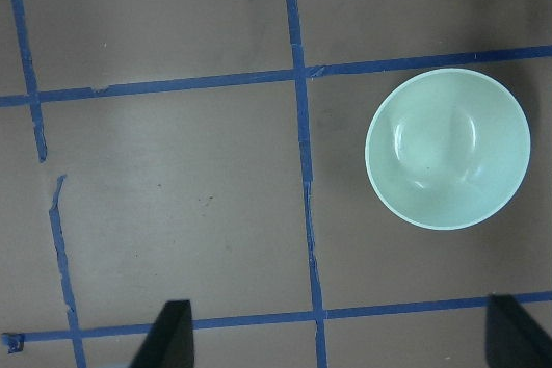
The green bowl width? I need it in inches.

The real width of the green bowl is roughly 5.3 in.

